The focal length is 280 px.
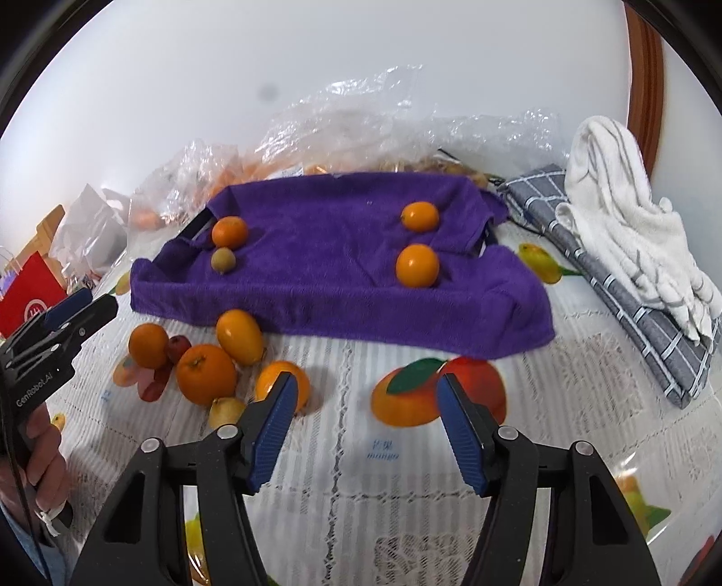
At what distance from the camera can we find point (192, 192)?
32.4cm

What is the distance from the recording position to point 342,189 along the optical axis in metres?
0.317

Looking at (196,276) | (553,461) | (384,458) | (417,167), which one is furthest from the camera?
(417,167)

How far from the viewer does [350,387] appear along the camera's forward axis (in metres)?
0.166

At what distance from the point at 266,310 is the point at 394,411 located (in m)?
0.109

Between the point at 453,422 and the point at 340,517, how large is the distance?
8.4cm

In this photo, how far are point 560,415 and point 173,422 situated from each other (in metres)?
0.261

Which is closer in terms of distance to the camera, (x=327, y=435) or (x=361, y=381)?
(x=327, y=435)

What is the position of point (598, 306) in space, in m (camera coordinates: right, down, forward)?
(0.211, 0.000, 0.188)

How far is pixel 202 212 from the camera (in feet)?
0.966

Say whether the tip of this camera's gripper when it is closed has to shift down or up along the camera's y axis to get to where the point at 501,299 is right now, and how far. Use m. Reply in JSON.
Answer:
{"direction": "up", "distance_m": 0.041}

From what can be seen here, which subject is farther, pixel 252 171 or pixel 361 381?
pixel 252 171

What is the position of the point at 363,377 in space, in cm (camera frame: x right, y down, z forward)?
(-0.2, 4.4, 17.1)

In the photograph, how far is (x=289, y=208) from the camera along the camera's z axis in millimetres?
325

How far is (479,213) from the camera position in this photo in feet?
0.777

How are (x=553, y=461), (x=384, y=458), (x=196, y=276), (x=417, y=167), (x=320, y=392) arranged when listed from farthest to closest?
(x=417, y=167)
(x=196, y=276)
(x=320, y=392)
(x=384, y=458)
(x=553, y=461)

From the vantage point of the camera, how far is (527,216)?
0.280 metres

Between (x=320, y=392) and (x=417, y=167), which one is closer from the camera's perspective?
(x=320, y=392)

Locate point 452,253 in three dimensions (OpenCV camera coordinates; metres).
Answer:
(0.075, -0.047, 0.234)

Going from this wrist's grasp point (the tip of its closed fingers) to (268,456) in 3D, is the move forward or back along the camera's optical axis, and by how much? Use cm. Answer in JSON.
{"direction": "back", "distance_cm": 5.7}

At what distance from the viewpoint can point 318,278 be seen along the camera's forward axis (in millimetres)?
230

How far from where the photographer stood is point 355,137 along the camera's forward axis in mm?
325

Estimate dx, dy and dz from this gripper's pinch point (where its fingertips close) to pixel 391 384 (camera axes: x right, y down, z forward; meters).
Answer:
(0.014, 0.011, 0.037)

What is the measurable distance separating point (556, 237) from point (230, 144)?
1.658 feet

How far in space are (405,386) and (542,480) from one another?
0.111 metres

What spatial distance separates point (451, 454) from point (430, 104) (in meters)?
0.401

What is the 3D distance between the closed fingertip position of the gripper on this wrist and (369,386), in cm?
3.9
